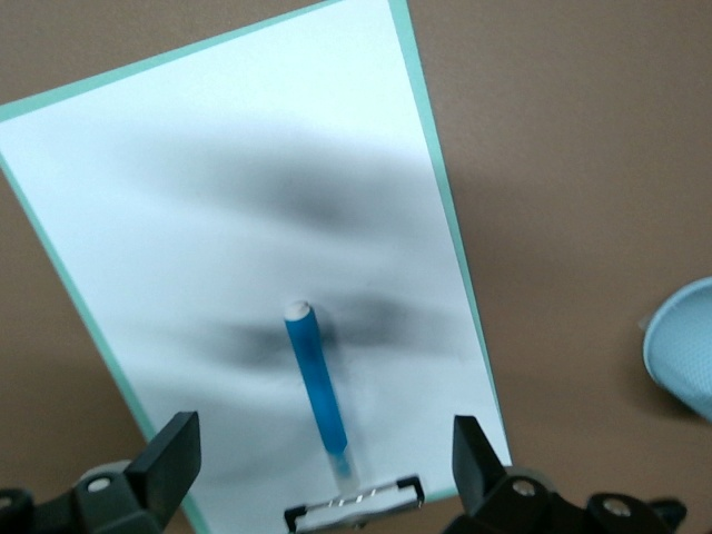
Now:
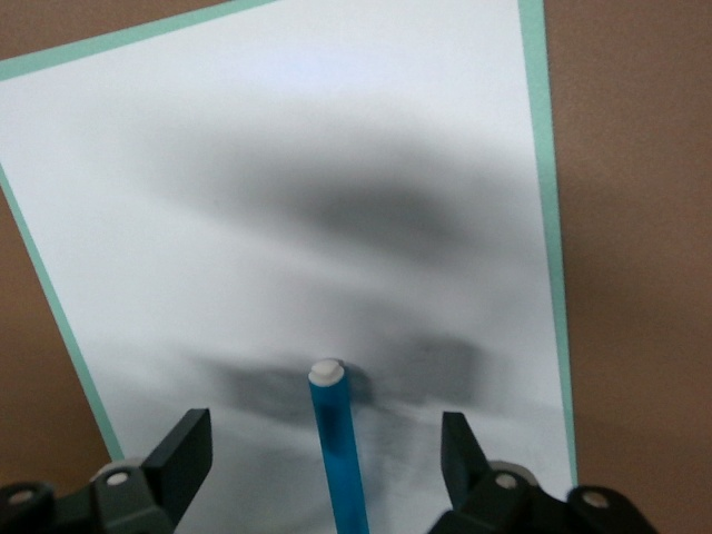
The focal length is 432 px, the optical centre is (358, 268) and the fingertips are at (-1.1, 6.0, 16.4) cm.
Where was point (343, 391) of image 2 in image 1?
[312, 326]
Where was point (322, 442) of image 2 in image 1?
[301, 368]
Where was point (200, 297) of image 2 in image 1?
[194, 269]
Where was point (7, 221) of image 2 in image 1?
[25, 228]
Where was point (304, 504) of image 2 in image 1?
[295, 425]
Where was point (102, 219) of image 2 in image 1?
[107, 217]
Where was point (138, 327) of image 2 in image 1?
[146, 300]
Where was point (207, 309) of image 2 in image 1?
[201, 278]
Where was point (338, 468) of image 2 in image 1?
[317, 387]
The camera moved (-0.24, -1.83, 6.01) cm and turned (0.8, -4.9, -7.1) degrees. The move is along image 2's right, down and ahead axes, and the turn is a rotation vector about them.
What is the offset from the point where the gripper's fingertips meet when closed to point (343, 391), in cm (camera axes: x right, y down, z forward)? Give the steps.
In image 1: (312, 326)
Lens distortion: small
Corrected for the turn = (312, 326) rotated by (-0.8, 4.9, 7.1) degrees = (342, 328)
Disparity in y = 328 - 391 = -63 px
Pixels from centre = 328 - 268 = 60 px
Depth = (focal length * move down - pixels from centre * move ahead) / disparity = (432 * (-1.83) - 60 * 6.01) / (-63) = (-790.56 - 360.6) / (-63) = -1151.16 / (-63) = 18.3 cm
Right of the camera = (x - centre x) * depth / focal length = (343 - 358) * 18.3 / 432 = -0.6 cm
Down from the camera = (y - centre y) * depth / focal length = (391 - 268) * 18.3 / 432 = 5.2 cm
Offset = (right, down, depth) - fingertips = (-0.6, 5.2, 18.3) - (-1.1, 6.0, 16.4) = (0.5, -0.8, 1.9) cm
Between the fingers? no
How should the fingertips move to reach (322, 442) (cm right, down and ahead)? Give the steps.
In image 1: (301, 368)
Lens distortion: small
Corrected for the turn = (301, 368) rotated by (-0.8, 4.9, 7.1) degrees = (326, 368)
Disparity in y = 368 - 442 = -74 px
Pixels from centre = 368 - 268 = 100 px
Depth = (focal length * move down - pixels from centre * move ahead) / disparity = (432 * (-1.83) - 100 * 6.01) / (-74) = (-790.56 - 601) / (-74) = -1391.56 / (-74) = 18.8 cm
Right of the camera = (x - centre x) * depth / focal length = (322 - 358) * 18.8 / 432 = -1.6 cm
Down from the camera = (y - centre y) * depth / focal length = (442 - 268) * 18.8 / 432 = 7.6 cm
Offset = (right, down, depth) - fingertips = (-1.6, 7.6, 18.8) - (-1.1, 6.0, 16.4) = (-0.5, 1.6, 2.4) cm
Between the fingers? no
